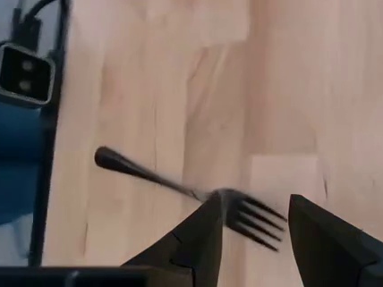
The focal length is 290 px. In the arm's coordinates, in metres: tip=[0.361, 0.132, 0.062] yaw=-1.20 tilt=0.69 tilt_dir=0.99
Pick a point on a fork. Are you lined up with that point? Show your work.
Fork: pixel (172, 185)
Going straight down, the gripper lands at: (300, 208)
Error right in the image ≈ -0.089 m
Error up in the image ≈ 0.016 m
Image right, in the arm's axes = (cos(yaw), sin(yaw)) = (cos(-1.20), sin(-1.20)) = (0.362, -0.932)
Image up, in the arm's axes = (-sin(yaw), cos(yaw)) = (0.932, 0.362)
Move = error right × image right + error up × image up = -0.089 × (0.362, -0.932) + 0.016 × (0.932, 0.362) = (-0.017, 0.089) m
New position = tip + move = (0.361, 0.132) + (-0.017, 0.089) = (0.344, 0.221) m
Distance to move = √((-0.017)² + 0.089²) = 0.091 m
Lined up (within 0.02 m)? 0.091 ≥ 0.02, so no
